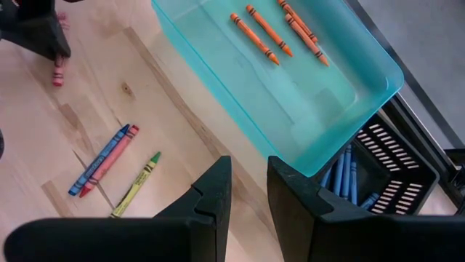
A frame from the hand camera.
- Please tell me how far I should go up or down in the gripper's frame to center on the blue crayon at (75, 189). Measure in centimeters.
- down 8.8 cm
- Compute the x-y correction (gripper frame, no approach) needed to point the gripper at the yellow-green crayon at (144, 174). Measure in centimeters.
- left 10.6 cm / down 8.1 cm
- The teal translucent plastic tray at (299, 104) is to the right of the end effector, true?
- yes
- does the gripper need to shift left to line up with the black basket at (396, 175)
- no
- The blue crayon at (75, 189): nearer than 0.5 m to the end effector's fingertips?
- yes
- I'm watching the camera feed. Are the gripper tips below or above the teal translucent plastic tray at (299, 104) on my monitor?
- below
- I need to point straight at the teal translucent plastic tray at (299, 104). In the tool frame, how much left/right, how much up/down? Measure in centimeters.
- right 8.0 cm / down 2.4 cm
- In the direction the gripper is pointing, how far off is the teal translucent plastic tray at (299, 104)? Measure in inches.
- 8.3 in
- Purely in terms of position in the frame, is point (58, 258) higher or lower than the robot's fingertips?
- lower
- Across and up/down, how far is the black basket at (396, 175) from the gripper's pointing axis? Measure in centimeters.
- right 20.4 cm / down 10.7 cm
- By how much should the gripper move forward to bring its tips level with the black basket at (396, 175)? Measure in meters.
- 0.169 m
